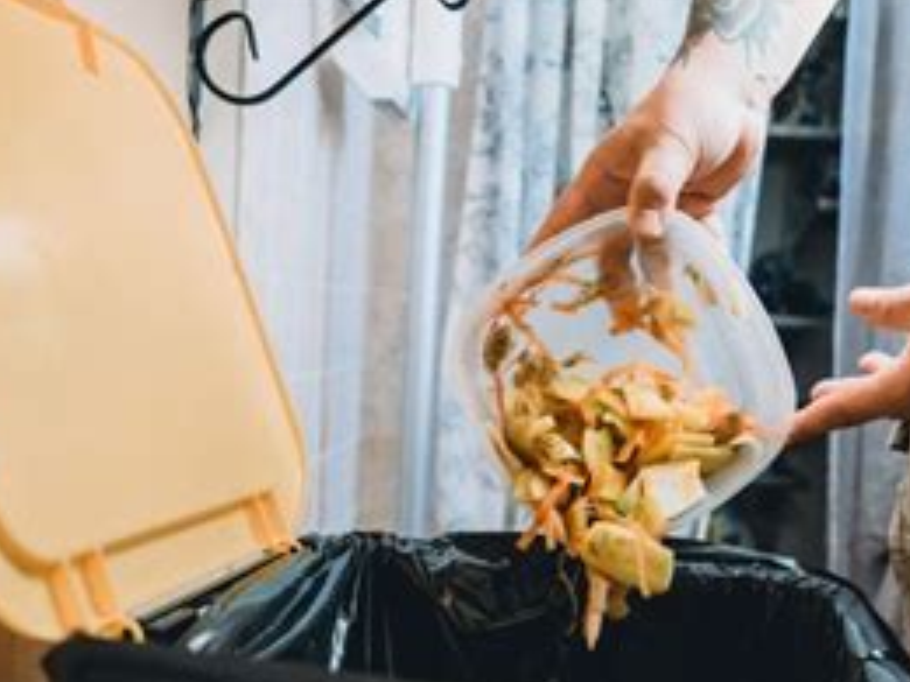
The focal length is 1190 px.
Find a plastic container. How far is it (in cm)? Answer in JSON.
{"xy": [589, 330], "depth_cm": 66.4}
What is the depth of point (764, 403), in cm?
62.0
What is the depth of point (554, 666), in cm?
61.5
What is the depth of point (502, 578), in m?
0.610
